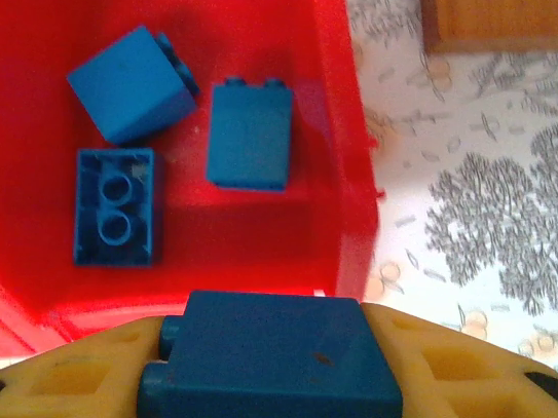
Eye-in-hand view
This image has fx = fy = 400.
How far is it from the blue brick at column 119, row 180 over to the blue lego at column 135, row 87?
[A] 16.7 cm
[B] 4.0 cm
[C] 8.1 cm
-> [B]
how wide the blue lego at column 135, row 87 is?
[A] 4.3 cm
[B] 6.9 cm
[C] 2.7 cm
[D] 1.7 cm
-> [A]
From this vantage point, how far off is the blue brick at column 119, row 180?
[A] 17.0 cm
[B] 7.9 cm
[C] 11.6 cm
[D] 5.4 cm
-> [A]
